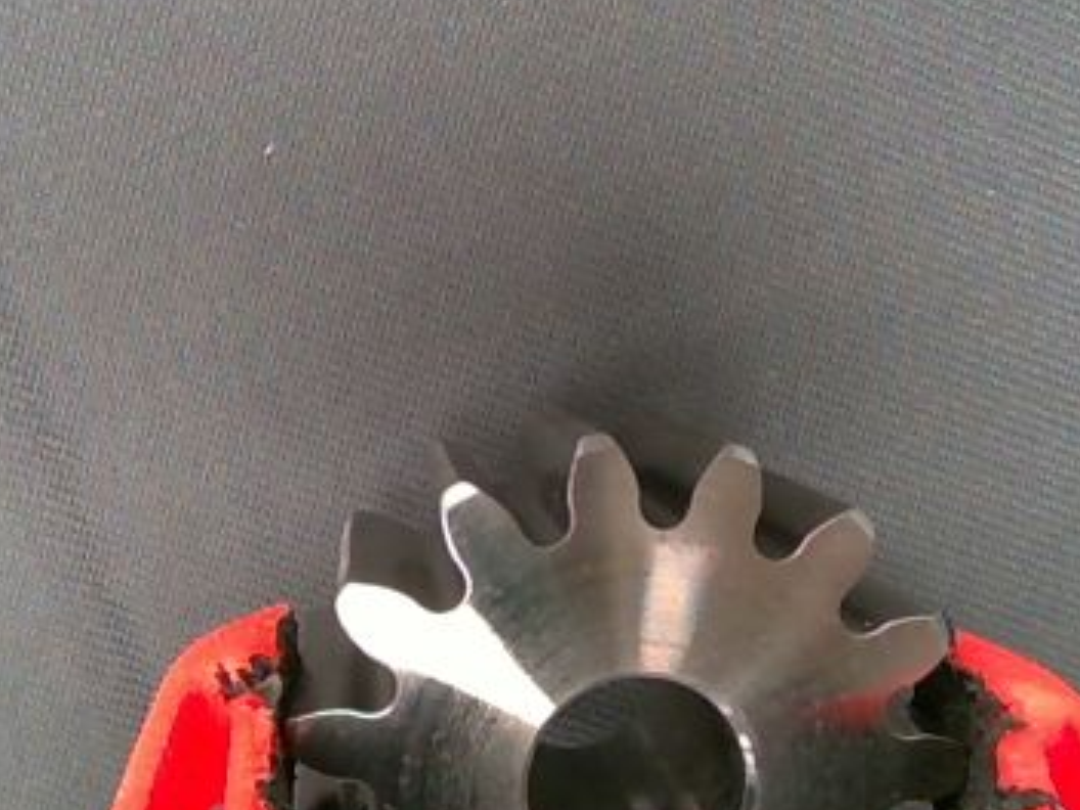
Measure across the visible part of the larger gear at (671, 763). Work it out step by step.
True size ≈ 4.2 cm
Edges: (350, 781), (957, 748)
Size in pixels = √((957 − 350)² + (781 − 748)²) = 608 px
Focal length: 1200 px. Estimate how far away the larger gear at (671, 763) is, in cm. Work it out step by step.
Distance from the camera = focal length × true size ÷ size in pixels = 1200 × 4.2 ÷ 608 = 8.3 cm
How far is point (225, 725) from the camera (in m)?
0.079
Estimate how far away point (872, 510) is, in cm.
13.2
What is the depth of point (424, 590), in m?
0.082
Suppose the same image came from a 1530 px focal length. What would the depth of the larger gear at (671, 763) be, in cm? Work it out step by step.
Distance from the camera = focal length × true size ÷ size in pixels = 1530 × 4.2 ÷ 608 = 10.6 cm
